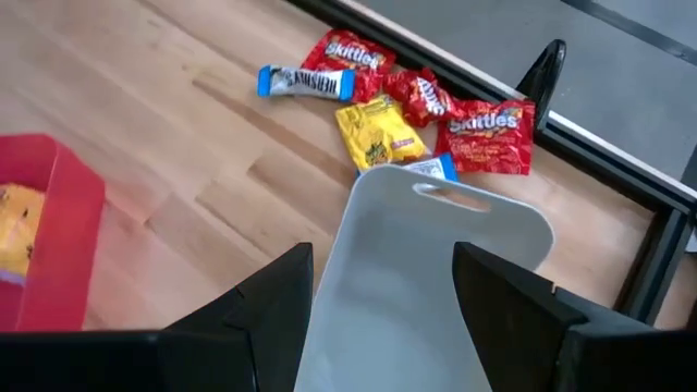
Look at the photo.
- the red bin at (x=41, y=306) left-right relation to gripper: left
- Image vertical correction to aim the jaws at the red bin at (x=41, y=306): down
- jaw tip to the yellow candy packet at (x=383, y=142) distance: 22 centimetres
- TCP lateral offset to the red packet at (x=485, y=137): right 11 centimetres
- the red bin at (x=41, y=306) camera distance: 24 centimetres
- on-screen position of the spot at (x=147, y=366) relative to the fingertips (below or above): below
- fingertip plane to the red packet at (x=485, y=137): 22 centimetres
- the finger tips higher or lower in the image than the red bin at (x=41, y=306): higher
